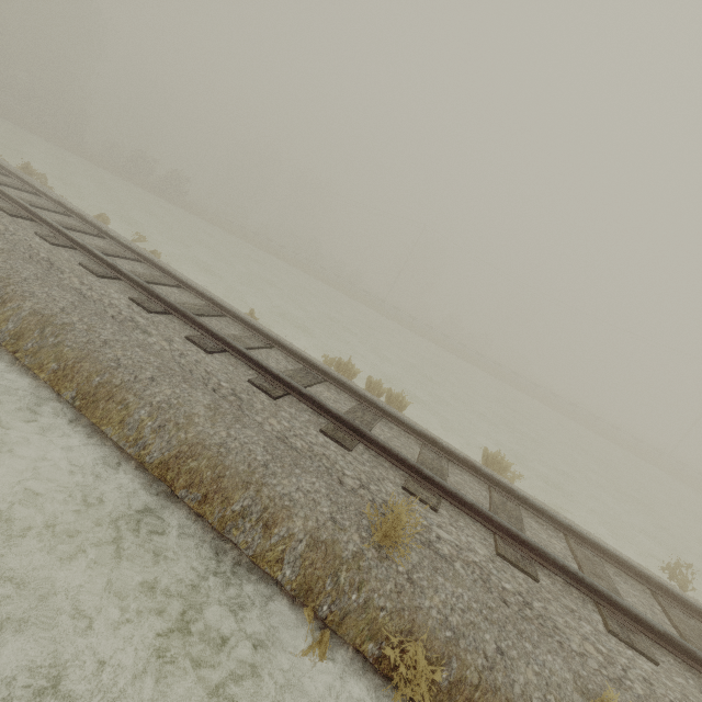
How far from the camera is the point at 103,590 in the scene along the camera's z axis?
3.27 metres

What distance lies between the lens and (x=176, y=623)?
325 centimetres

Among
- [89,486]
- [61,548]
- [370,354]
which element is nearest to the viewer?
[61,548]

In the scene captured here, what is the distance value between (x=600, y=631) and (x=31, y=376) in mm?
7615

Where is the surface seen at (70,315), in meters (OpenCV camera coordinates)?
(-4.15, -0.53, 5.20)

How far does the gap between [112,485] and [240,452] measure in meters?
1.39

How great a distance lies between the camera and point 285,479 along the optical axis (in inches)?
163

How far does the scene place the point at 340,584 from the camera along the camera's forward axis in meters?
3.49

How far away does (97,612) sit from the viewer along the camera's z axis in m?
3.10

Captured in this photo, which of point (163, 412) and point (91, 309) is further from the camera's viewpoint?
point (91, 309)

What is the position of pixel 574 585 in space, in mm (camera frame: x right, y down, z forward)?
(2919, 3062, 4590)

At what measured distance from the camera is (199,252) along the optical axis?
2081 cm

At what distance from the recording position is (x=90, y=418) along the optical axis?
4.27m

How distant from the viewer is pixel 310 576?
3508 mm

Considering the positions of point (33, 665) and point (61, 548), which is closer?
point (33, 665)

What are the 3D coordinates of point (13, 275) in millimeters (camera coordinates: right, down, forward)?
(-5274, -1175, 5488)

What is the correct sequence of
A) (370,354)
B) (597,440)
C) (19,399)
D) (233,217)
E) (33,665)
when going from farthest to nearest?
(233,217), (597,440), (370,354), (19,399), (33,665)

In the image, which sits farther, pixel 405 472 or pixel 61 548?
pixel 405 472
